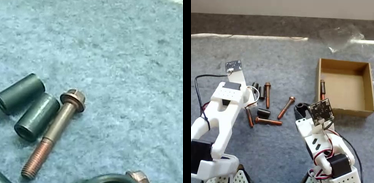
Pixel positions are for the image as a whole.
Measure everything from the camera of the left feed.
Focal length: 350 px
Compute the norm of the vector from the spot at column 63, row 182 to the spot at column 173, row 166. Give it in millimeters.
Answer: 77 millimeters
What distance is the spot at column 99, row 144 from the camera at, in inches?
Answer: 10.0 inches
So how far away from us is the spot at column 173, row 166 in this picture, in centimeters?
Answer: 24.2 centimeters
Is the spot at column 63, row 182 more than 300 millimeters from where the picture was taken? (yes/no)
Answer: no
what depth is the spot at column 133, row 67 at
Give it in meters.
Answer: 0.311 meters
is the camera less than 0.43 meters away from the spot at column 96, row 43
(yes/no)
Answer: yes
